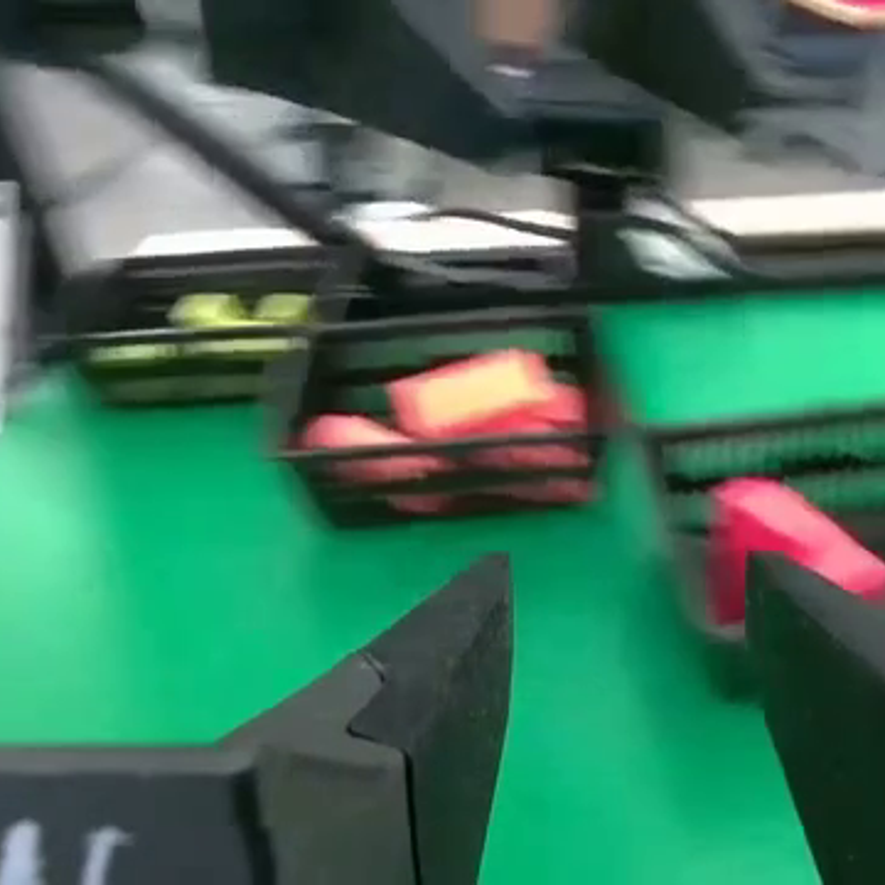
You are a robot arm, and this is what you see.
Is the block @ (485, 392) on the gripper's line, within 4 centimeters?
No
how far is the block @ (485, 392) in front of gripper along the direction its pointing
24.2 centimeters
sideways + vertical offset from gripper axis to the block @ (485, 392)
Left: 4.0 centimeters, down: 4.5 centimeters
